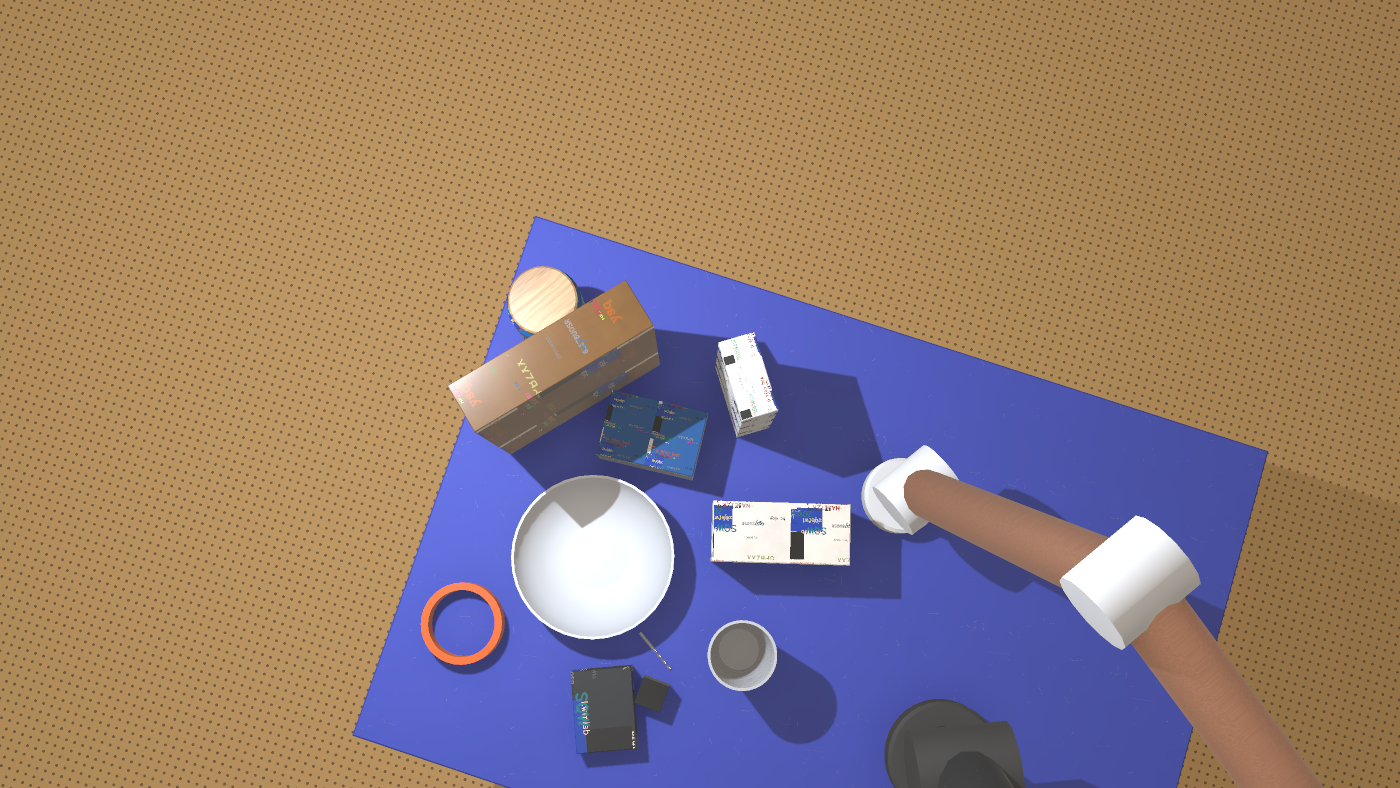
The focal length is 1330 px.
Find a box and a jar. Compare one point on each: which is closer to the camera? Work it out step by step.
Box: pixel (559, 370), depth ≈ 131.6 cm
Jar: pixel (541, 299), depth ≈ 146.0 cm
Compare the depths: 131.6 < 146.0
Closer: box
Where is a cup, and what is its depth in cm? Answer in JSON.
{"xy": [742, 655], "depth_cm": 153.4}
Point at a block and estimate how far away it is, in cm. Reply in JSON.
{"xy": [651, 693], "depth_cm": 150.1}
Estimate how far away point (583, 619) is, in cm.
152.2
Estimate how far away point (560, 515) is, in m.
1.545
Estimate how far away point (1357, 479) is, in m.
2.177
